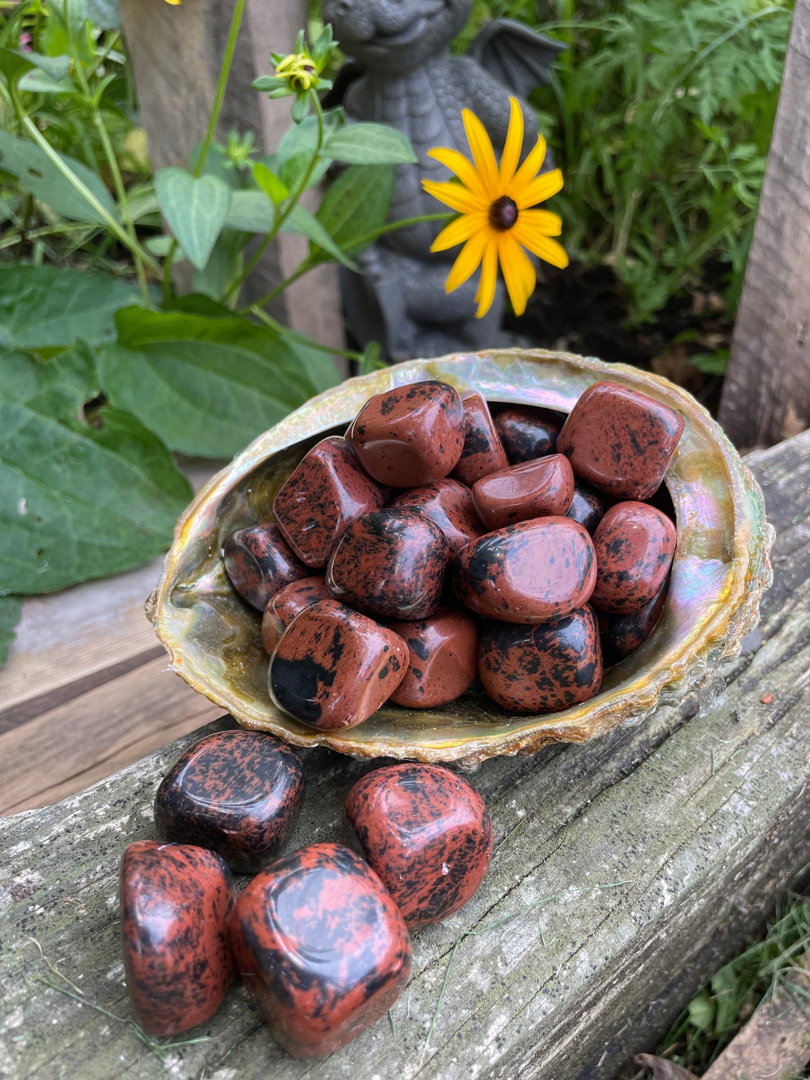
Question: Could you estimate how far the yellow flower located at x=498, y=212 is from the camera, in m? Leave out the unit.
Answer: 0.28

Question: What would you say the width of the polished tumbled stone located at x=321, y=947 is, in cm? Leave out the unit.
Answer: 3

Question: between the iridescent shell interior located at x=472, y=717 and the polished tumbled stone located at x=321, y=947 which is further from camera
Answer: iridescent shell interior

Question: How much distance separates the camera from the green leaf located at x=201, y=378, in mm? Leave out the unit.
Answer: 329

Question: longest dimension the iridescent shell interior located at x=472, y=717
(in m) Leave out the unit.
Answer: 0.13

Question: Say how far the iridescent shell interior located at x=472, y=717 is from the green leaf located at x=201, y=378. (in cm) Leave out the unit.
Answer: 15

